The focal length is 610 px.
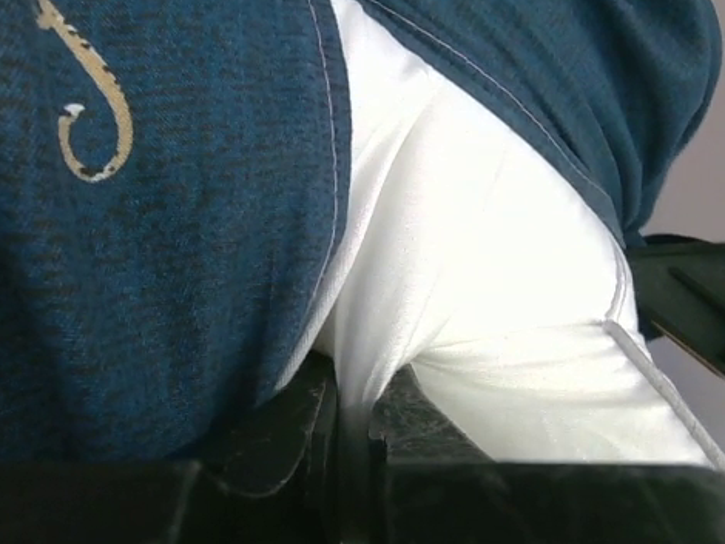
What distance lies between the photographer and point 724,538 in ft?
0.100

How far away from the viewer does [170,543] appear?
0.035 meters

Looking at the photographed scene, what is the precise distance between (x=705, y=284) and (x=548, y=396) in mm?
149

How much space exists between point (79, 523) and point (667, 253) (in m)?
0.281

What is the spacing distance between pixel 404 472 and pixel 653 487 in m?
0.014

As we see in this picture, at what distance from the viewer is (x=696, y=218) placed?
594 mm

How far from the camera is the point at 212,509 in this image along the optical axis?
42mm

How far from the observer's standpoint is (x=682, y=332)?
26.2 cm

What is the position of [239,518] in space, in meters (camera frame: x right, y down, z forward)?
(-0.009, 0.019, 0.046)

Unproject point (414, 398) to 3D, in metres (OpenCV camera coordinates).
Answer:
(0.009, 0.022, 0.102)

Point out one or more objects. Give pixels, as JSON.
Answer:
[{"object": "navy pillowcase", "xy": [87, 171]}, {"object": "white pillow", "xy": [472, 264]}]

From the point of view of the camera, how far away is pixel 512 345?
0.501 feet

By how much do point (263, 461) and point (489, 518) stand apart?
0.050m

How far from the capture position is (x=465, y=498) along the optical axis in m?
0.032

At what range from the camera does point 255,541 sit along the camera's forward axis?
51mm
